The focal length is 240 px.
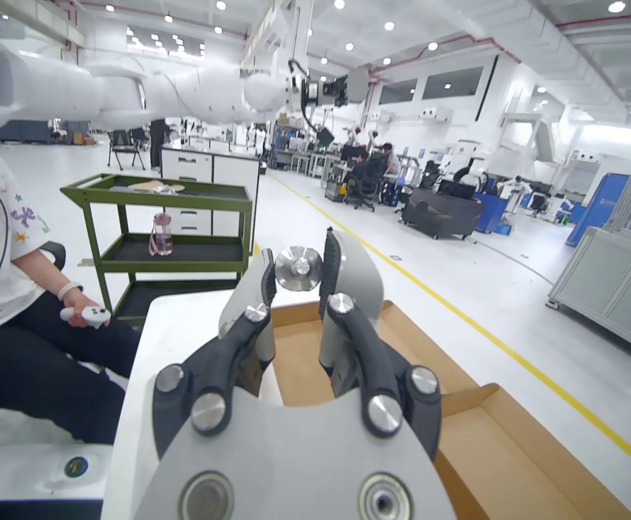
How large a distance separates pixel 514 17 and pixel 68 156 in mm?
7692

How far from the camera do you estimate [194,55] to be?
586.9 cm

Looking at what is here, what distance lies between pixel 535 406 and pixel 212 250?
199.0 centimetres

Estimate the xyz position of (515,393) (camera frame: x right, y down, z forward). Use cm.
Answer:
(118.8, 81.6, 122.3)

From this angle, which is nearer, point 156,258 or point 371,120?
point 156,258

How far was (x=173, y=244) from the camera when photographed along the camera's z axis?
1.295 metres

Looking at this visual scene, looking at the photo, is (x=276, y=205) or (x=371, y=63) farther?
(x=371, y=63)

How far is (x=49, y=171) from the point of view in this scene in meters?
3.143

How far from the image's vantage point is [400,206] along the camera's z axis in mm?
5067

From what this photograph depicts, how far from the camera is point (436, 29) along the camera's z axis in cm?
434.3

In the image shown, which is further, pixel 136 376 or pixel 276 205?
pixel 276 205

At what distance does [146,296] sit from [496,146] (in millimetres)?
6813

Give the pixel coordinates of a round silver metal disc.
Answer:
(298, 269)

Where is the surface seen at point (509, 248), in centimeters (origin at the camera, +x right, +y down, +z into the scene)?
(338.0, -1.6, 371.7)

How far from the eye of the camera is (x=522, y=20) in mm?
3013

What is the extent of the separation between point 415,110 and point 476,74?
1504 millimetres

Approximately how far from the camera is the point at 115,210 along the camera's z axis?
2553 mm

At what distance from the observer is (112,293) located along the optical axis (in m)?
1.404
